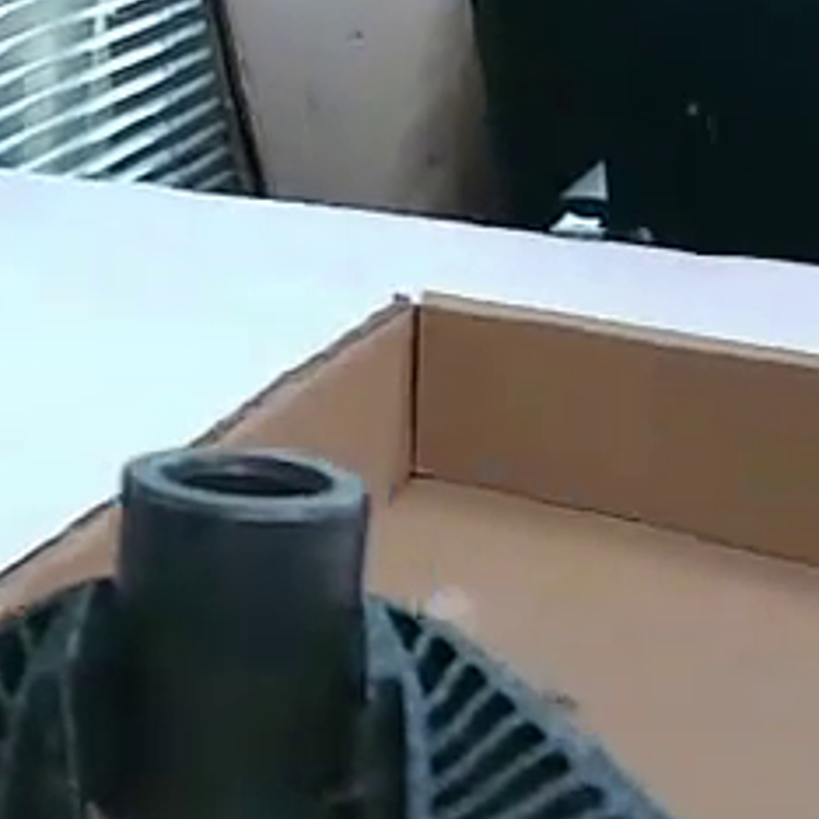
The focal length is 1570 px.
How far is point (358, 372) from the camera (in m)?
0.30
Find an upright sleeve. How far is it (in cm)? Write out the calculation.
Position in the image: (232, 733)
Opposite edges: (117, 704), (358, 723)
Apparent span = √((358 − 117)² + (723 − 704)²) = 242 px
Physical span ≈ 1.9 cm
Distance = focal length × physical span / apparent span = 1570 × 1.9 / 242 = 12.3 cm
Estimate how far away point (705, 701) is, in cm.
26.6
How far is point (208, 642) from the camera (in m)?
0.12
